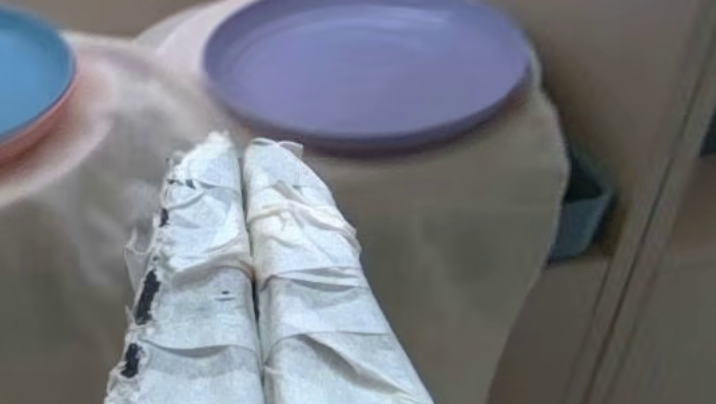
From the viewpoint of this photo, the point at x=450, y=58 is 22.7 in away.
In the comparison between the point at x=667, y=187 and the point at x=38, y=249, the closer to the camera is the point at x=38, y=249.
The z-distance from the camera to the point at x=58, y=96 is 19.2 in.
The point at x=38, y=249 and the point at x=46, y=242 are 0.2 in apart.
Along the camera's viewing axis, the point at x=46, y=242 is 17.3 in out.
As far as I can tell, the point at x=641, y=298 is 23.3 in from the camera.
